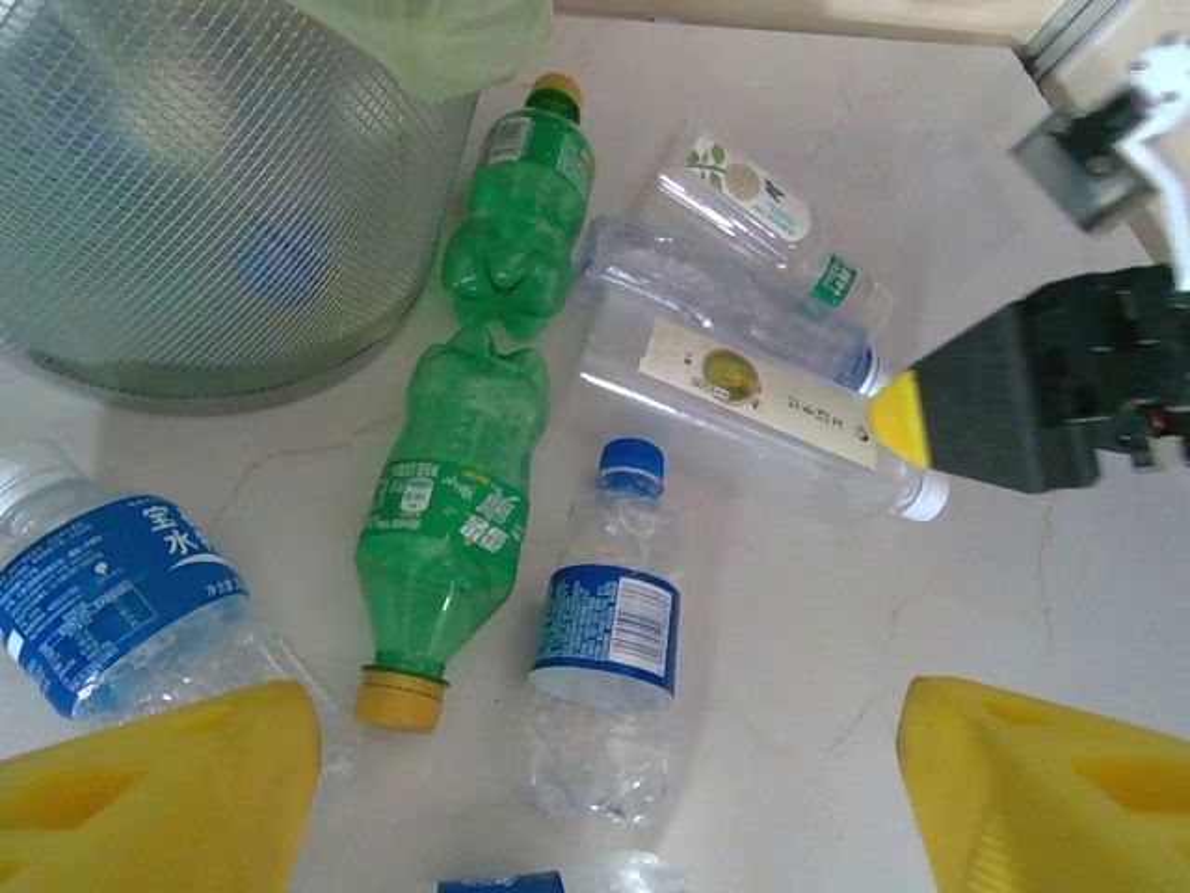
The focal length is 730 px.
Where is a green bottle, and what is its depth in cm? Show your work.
Location: (443, 531)
Edges: (402, 728), (483, 330)
Apparent size = sqrt((483 - 402)^2 + (728 - 330)^2) = 406 px
Actual size ≈ 16.0 cm
Distance from the camera = focal length * actual size / apparent size = 730 * 16.0 / 406 = 28.8 cm
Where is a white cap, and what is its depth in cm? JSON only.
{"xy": [34, 466], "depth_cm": 24.4}
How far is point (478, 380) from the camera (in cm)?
30.1
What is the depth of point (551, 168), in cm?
35.4
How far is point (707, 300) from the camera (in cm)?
36.5
